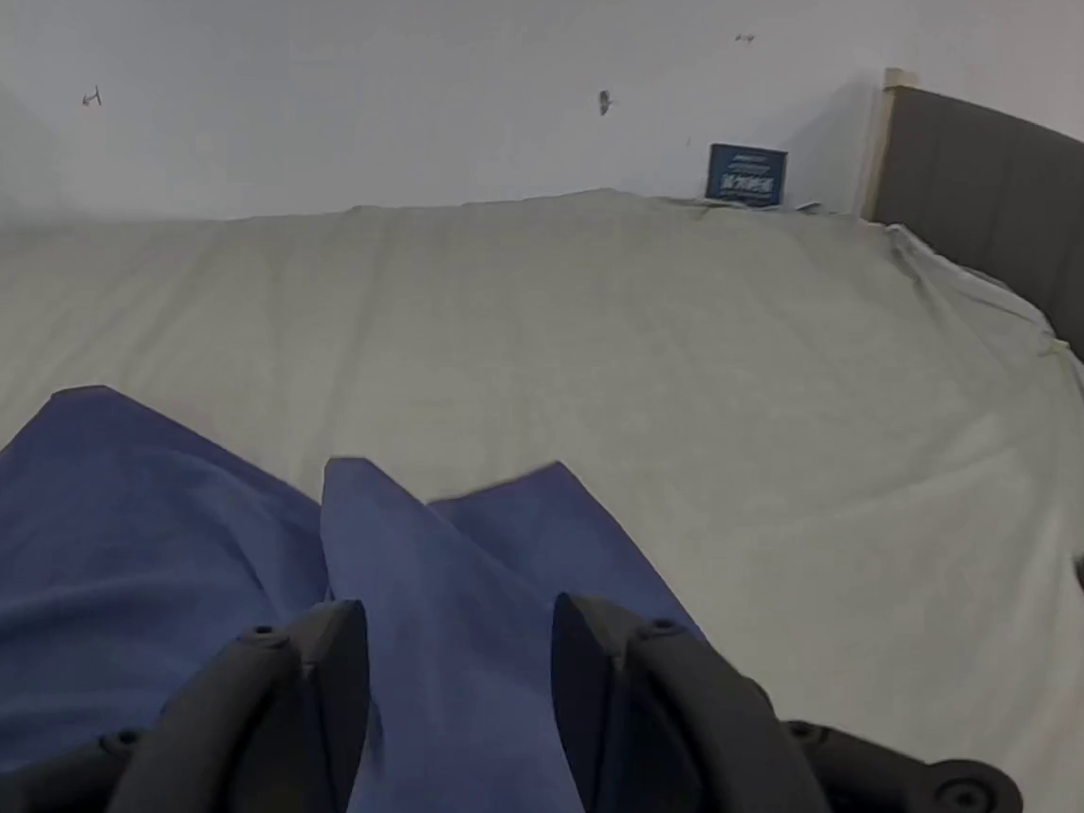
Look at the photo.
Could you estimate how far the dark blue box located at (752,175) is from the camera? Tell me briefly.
36.6 inches, roughly.
